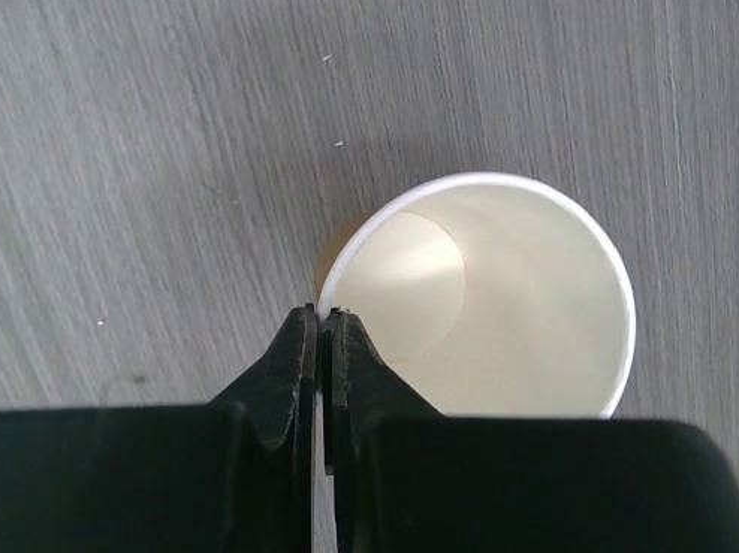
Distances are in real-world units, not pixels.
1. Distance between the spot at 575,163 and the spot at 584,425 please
About 25.7 centimetres.
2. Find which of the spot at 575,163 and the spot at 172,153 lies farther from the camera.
The spot at 575,163 is further.
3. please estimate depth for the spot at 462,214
Around 20.1 centimetres.
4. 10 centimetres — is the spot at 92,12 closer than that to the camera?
no
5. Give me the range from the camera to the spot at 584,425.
It's roughly 3.5 centimetres from the lens.
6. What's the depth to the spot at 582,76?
I'd say 26.1 centimetres.
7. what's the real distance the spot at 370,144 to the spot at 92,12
approx 11.8 centimetres
